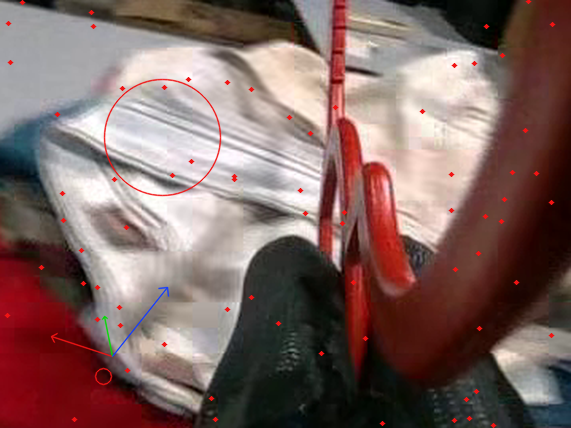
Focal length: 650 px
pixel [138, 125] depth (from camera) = 31 cm
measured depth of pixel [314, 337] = 7 cm
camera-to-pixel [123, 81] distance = 42 cm
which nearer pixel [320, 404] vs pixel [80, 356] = pixel [320, 404]
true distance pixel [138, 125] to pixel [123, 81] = 12 cm
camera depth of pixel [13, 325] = 24 cm
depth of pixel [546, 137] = 5 cm
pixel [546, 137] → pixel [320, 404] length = 3 cm
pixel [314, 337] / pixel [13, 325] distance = 21 cm
